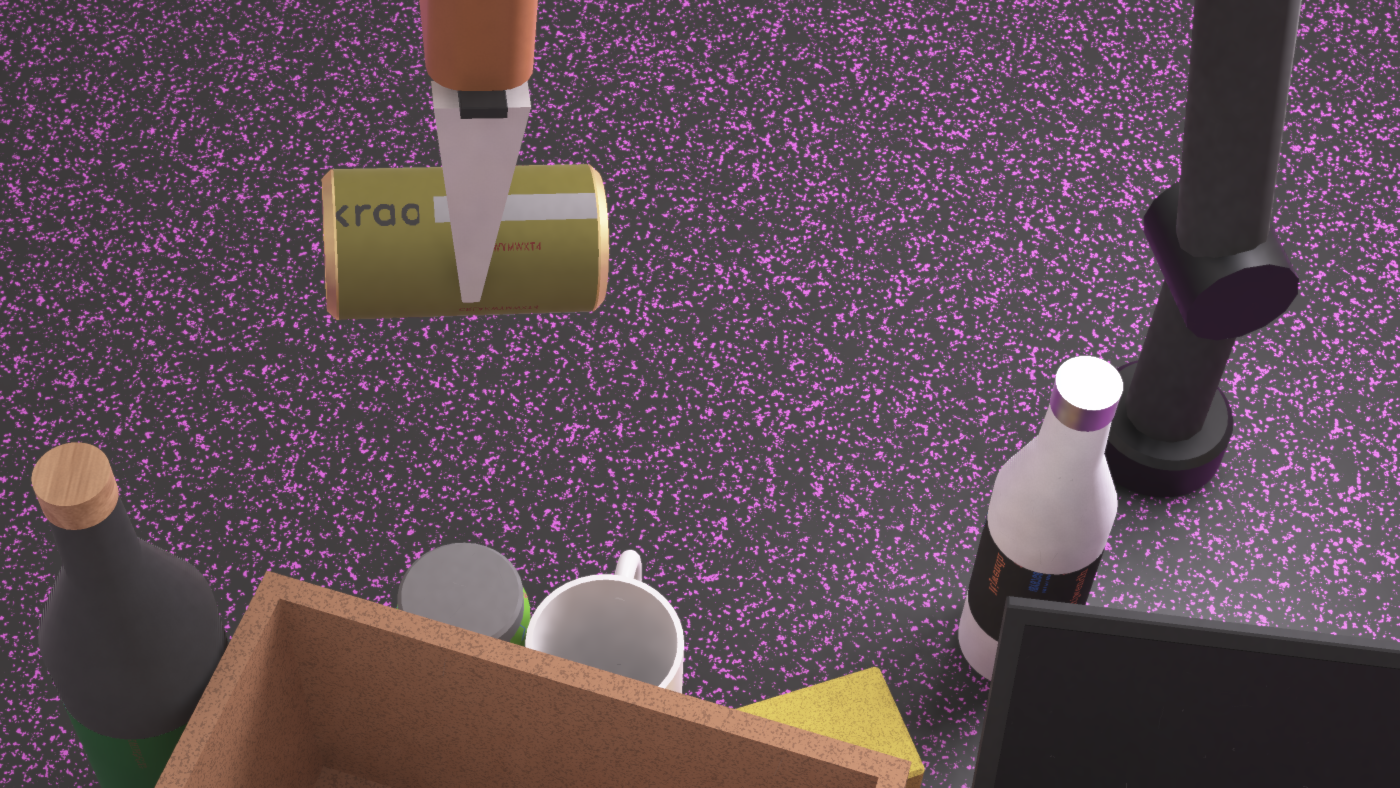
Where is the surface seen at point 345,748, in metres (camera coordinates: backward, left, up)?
(-1.051, 0.177, -0.177)

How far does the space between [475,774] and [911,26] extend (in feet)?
2.065

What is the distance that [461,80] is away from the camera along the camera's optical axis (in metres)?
0.803

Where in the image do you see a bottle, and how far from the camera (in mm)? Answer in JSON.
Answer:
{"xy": [120, 624], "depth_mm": 874}

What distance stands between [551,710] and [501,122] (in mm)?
278

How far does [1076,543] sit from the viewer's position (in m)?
1.006

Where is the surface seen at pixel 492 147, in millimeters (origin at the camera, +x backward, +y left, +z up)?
(-830, 82, 97)

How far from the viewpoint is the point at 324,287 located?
126.5 centimetres

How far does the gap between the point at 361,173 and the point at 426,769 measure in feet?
1.008

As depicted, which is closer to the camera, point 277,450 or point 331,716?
point 331,716

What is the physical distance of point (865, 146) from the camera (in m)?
1.345

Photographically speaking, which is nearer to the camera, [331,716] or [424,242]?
[424,242]

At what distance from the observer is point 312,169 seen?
1321 mm

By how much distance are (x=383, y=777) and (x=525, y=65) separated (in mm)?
421

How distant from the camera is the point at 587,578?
3.372ft

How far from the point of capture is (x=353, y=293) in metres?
0.906

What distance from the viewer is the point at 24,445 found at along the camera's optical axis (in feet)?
3.911

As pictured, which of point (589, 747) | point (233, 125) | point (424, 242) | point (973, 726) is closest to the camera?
point (424, 242)
